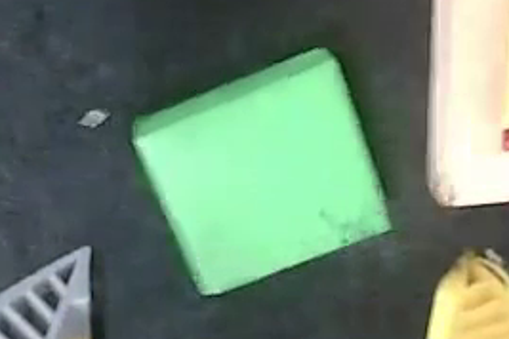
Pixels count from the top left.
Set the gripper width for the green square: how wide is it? 3.6 cm
